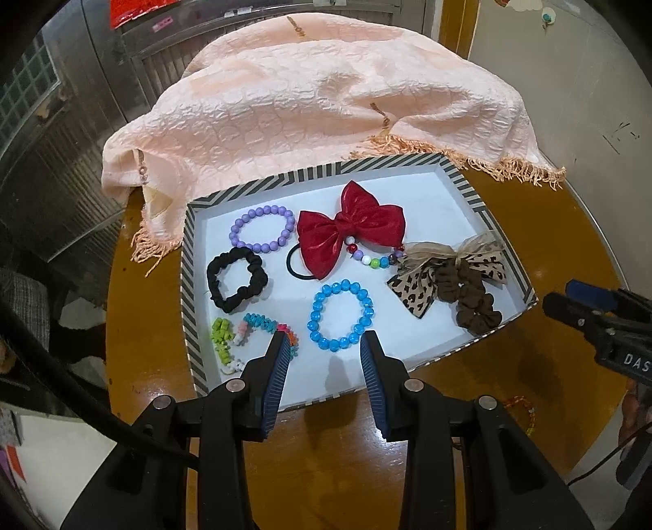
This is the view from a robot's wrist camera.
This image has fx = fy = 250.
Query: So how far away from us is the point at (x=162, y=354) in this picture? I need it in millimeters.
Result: approx. 209 mm
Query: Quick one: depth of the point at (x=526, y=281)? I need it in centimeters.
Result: approx. 20.1 cm
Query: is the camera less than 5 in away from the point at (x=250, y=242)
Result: nope
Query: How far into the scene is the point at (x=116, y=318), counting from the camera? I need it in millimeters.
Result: approx. 225 mm
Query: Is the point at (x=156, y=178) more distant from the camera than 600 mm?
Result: nope
